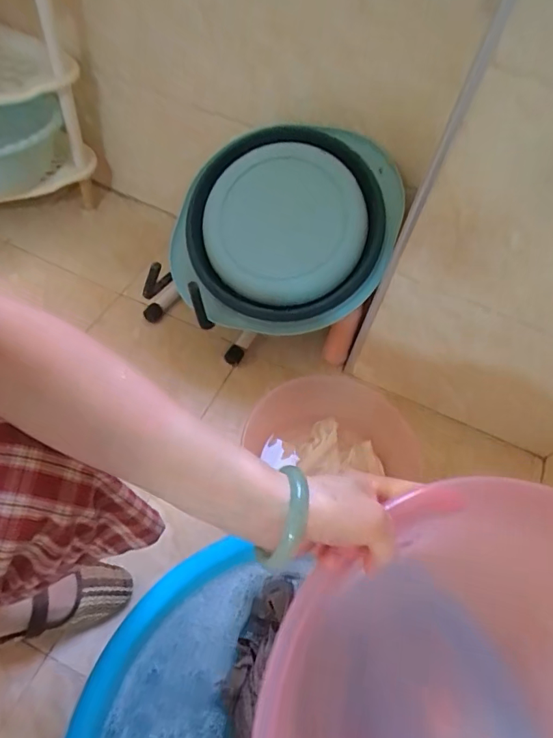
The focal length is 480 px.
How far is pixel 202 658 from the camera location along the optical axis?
1.789ft

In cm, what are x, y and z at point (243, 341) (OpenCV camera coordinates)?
(-6.7, -5.7, 97.8)

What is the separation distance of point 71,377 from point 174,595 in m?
0.38

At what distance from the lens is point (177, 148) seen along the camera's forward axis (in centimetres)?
102.4

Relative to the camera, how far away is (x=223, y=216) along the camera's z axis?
786mm

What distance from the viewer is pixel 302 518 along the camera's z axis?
0.30m

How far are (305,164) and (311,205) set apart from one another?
0.08 metres

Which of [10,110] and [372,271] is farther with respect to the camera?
[10,110]

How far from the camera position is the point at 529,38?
0.48m

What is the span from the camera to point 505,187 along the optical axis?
1.894 ft

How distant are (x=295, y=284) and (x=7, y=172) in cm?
57.8

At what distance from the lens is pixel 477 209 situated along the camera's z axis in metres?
0.61

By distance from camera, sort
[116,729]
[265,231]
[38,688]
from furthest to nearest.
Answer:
[265,231]
[38,688]
[116,729]

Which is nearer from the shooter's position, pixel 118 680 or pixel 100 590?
pixel 118 680

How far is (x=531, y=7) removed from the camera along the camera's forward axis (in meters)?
0.46

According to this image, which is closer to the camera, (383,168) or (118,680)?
(118,680)

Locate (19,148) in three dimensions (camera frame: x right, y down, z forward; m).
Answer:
(-0.473, -0.407, 0.880)

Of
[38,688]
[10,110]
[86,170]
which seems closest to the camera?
[38,688]

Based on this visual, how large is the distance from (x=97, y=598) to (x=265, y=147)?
75.5cm

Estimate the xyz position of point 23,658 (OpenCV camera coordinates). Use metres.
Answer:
(-0.343, 0.392, 0.648)

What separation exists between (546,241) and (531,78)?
19.2 centimetres

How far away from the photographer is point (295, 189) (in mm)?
788

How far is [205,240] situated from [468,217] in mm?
413
